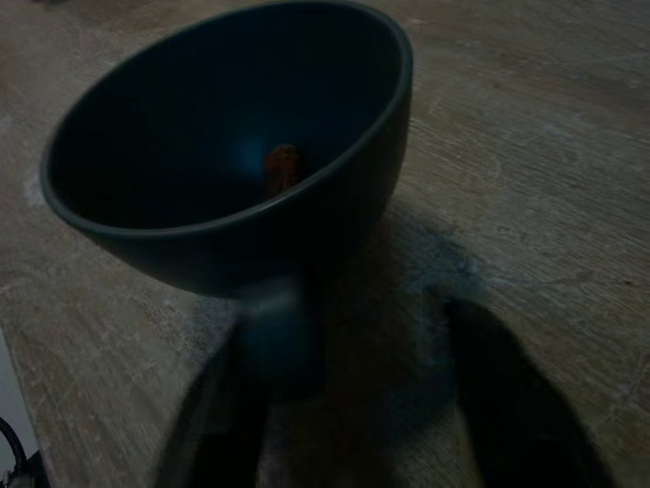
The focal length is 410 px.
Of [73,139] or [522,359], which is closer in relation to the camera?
[522,359]

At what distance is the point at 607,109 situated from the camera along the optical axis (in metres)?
0.160

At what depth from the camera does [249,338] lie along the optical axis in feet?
0.271

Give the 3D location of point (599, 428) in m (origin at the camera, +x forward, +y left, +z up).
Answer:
(0.097, -0.065, -0.045)

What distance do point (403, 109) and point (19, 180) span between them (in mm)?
238

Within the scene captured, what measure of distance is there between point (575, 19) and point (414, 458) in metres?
0.222

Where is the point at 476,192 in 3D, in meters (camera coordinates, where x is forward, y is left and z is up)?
(0.147, -0.054, 0.017)

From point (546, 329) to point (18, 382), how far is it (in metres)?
0.171

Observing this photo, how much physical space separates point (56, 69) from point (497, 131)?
1.101 feet

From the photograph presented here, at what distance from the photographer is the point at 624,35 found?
0.190 meters

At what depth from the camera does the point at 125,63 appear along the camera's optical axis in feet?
0.429

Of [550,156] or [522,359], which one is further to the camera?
[550,156]

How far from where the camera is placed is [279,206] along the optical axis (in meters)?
0.074

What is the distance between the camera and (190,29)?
0.442ft

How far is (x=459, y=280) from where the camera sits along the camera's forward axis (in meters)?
0.128

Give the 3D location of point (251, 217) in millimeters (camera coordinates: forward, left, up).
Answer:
(73, 13, 4)

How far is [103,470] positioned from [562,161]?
7.00 inches

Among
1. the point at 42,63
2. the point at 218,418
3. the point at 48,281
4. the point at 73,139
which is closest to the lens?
the point at 218,418

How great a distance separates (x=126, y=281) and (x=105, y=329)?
0.021 m

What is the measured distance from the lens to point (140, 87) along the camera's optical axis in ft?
0.441

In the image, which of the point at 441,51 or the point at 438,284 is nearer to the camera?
the point at 438,284

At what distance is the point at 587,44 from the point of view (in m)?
0.192

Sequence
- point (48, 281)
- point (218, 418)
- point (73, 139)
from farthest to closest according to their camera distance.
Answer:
1. point (48, 281)
2. point (73, 139)
3. point (218, 418)
